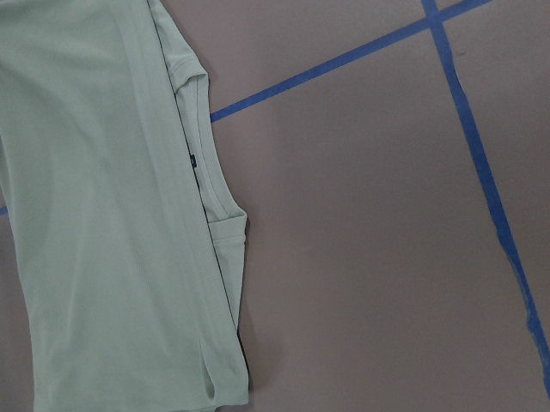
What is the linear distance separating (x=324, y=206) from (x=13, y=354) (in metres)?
0.472

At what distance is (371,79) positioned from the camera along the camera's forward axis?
355 mm

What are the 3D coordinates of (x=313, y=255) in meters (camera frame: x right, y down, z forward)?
(0.034, 0.047, 0.366)

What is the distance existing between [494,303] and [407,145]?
142 mm

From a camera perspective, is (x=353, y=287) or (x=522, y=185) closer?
(x=522, y=185)

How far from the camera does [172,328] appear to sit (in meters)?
0.421

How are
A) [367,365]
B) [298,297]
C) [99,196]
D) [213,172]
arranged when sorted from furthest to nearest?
[99,196] → [213,172] → [298,297] → [367,365]

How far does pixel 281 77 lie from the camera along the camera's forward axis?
390 millimetres

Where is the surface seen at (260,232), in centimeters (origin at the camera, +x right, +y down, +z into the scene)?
(-1.5, 2.7, 39.0)

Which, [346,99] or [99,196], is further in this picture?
[99,196]

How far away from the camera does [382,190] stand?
34.4 cm

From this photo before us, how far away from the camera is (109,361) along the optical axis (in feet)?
1.479

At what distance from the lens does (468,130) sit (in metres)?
0.319

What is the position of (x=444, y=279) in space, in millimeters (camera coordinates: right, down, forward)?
(136, 60, 320)

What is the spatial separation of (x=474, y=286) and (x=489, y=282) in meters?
0.011

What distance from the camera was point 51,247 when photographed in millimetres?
506

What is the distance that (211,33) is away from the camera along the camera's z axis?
0.428 metres

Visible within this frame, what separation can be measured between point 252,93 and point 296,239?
0.507 ft

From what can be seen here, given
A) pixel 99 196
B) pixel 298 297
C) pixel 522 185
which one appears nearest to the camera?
pixel 522 185

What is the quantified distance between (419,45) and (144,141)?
0.996 ft

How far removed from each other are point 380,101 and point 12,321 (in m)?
0.543

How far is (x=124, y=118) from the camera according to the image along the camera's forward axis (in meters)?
0.473

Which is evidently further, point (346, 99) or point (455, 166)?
point (346, 99)
